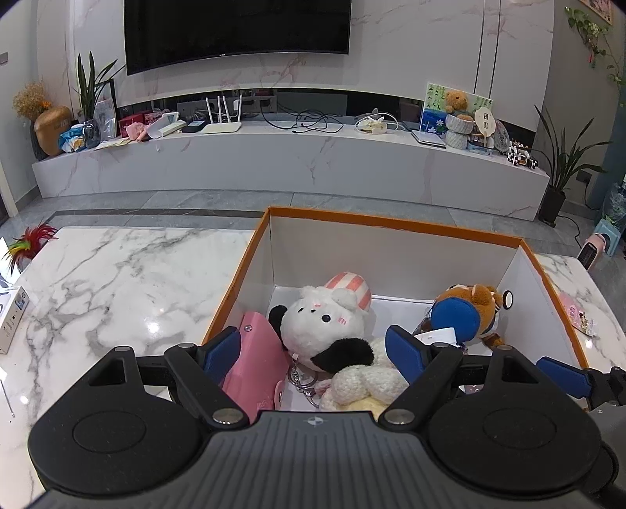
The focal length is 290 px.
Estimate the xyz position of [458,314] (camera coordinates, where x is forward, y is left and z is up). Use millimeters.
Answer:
(222, -134, -50)

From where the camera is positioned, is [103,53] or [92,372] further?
[103,53]

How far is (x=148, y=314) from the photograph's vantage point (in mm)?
320

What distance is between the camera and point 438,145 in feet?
3.987

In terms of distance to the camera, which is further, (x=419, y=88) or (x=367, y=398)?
(x=419, y=88)

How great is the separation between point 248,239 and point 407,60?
135.0 centimetres

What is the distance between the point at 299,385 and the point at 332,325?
0.071 meters

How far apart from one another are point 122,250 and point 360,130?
4.098 ft

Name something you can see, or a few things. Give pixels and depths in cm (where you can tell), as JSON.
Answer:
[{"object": "orange-rimmed white box", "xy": [391, 226], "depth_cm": 28.4}, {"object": "small white box", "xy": [11, 316]}, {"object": "striped hat", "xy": [353, 285], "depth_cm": 28.2}, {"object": "pink pouch", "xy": [258, 360], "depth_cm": 21.4}, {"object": "marble table", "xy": [116, 281], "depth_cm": 36.3}]

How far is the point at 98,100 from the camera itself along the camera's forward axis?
1.470 metres

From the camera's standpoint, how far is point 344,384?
0.196 m

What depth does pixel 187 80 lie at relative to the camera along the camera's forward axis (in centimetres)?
141.5

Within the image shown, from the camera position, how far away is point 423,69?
1.160m

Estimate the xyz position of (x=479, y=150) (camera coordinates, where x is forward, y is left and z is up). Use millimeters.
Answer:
(1208, -894, 539)

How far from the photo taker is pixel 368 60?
1212mm

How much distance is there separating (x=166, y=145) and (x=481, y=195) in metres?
1.696

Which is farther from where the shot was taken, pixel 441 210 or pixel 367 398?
pixel 441 210

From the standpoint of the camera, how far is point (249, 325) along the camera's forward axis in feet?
0.730
